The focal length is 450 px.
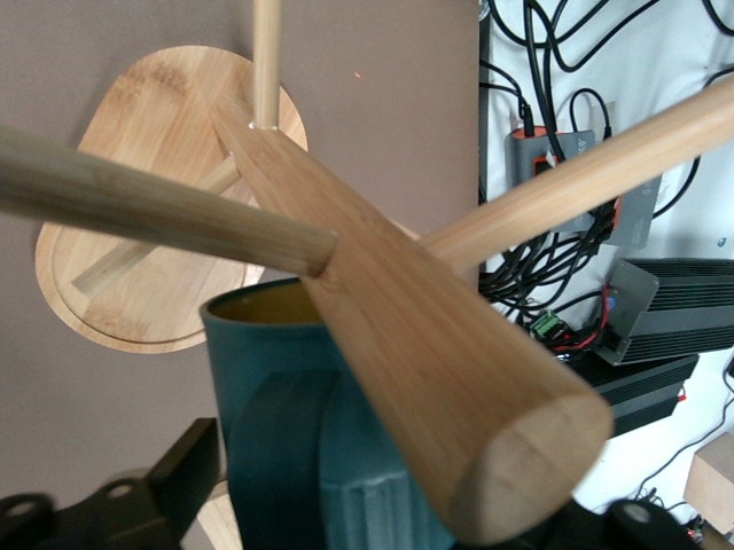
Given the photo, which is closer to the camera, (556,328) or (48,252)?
(48,252)

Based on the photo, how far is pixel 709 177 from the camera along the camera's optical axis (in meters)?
0.53

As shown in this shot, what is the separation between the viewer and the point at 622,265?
20.41 inches

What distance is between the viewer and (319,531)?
83 mm

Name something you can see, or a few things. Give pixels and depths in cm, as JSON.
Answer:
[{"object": "wooden post", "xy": [424, 379], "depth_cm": 5.5}, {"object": "cup", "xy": [288, 391], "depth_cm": 9.4}]

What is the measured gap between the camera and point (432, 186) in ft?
1.21

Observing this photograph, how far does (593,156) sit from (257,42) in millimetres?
122

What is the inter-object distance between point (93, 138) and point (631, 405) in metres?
0.66

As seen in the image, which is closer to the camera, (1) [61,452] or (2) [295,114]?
(2) [295,114]

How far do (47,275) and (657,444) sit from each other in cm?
99.5

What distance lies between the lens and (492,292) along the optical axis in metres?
0.45

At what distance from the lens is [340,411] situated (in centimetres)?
8.8

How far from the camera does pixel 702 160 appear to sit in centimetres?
50.6

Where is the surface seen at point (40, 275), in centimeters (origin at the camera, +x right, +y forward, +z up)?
(-20.8, 27.8, 0.3)

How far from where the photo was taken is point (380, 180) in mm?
349

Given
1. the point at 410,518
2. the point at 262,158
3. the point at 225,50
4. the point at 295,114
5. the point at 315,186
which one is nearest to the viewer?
the point at 410,518

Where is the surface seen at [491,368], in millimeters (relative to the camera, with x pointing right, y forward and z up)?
(14, 51, -10)

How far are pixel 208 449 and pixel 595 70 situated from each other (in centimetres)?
42.8
